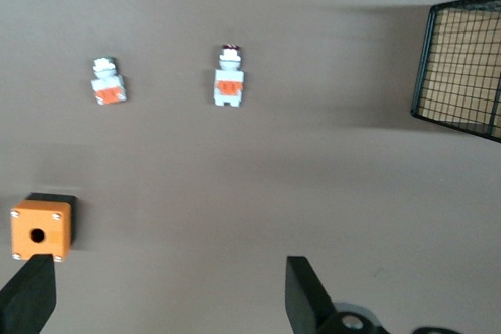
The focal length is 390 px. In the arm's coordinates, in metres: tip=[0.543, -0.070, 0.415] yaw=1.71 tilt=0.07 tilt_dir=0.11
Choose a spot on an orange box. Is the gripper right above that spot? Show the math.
Orange box: at (42, 218)
Spot straight below the gripper: (188, 125)
Offset right in the image ≈ -0.209 m
Offset up in the image ≈ -0.121 m
Image right, in the arm's axes = (cos(yaw), sin(yaw)) = (cos(1.71), sin(1.71)) = (-0.139, 0.990)
Image up, in the arm's axes = (-sin(yaw), cos(yaw)) = (-0.990, -0.139)
Move = offset right × image right + offset up × image up = -0.209 × (-0.139, 0.990) + (-0.121) × (-0.990, -0.139) = (0.149, -0.190) m
Goal = tip + move = (0.543, -0.070) + (0.149, -0.190) = (0.692, -0.260) m
Distance to move = √(0.149² + (-0.190)²) = 0.241 m
Lined up (within 0.02 m)? 0.241 ≥ 0.02, so no
